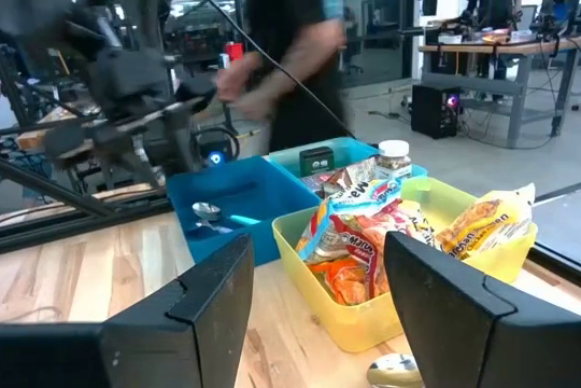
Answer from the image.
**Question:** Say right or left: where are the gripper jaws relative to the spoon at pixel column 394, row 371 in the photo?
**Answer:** Left

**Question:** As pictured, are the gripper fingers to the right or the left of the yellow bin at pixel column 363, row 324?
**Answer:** Left

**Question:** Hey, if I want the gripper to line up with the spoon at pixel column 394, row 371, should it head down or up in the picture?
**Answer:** Down

